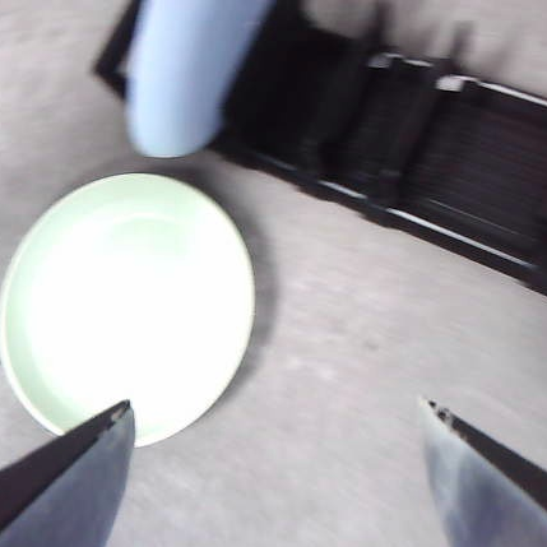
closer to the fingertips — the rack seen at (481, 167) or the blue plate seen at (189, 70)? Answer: the blue plate
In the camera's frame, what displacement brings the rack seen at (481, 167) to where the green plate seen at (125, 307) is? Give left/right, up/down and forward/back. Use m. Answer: left by 0.25m, down by 0.09m, forward by 0.06m
